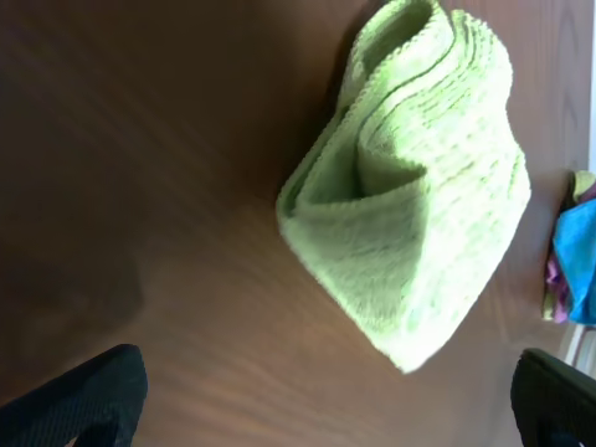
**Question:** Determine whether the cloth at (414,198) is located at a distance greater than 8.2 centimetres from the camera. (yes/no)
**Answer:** yes

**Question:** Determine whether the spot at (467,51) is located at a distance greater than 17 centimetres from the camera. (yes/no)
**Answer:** no

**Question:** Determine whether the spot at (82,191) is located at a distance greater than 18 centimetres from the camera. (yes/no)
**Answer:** no

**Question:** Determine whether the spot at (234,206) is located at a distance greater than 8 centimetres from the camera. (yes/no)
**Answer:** yes

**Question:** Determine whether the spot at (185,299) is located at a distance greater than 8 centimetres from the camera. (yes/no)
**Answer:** yes

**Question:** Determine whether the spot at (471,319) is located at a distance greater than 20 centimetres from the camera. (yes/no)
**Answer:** yes

